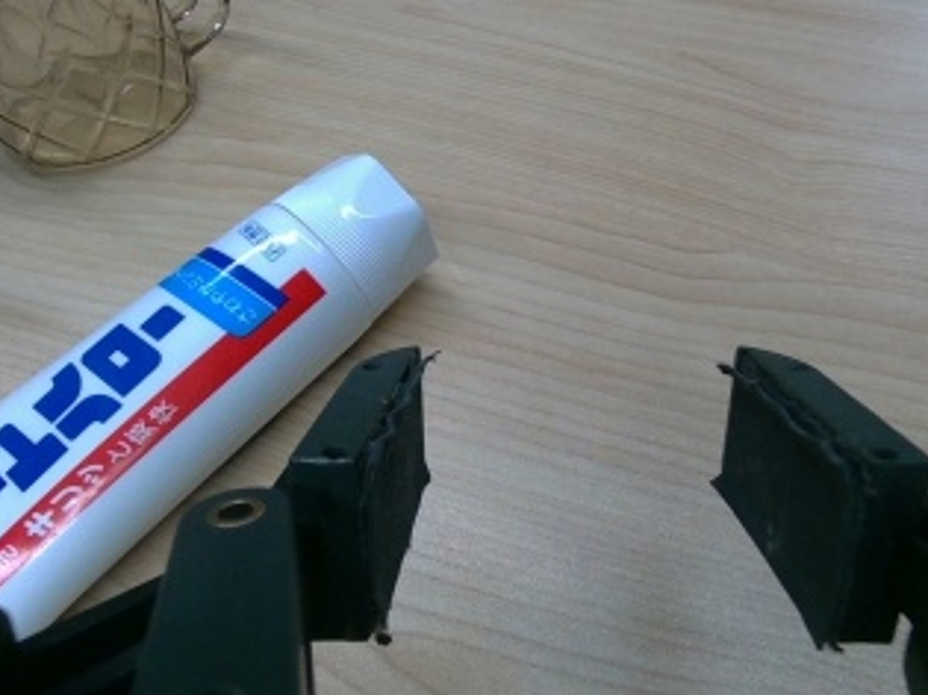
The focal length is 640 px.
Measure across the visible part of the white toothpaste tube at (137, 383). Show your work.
True size: about 4.0 cm
Edges: (98, 330), (205, 475)
Size in pixels = sqrt((205 - 98)^2 + (475 - 330)^2) = 180 px
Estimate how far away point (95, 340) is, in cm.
14.1
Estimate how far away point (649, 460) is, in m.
0.15
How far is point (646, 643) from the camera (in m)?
0.13
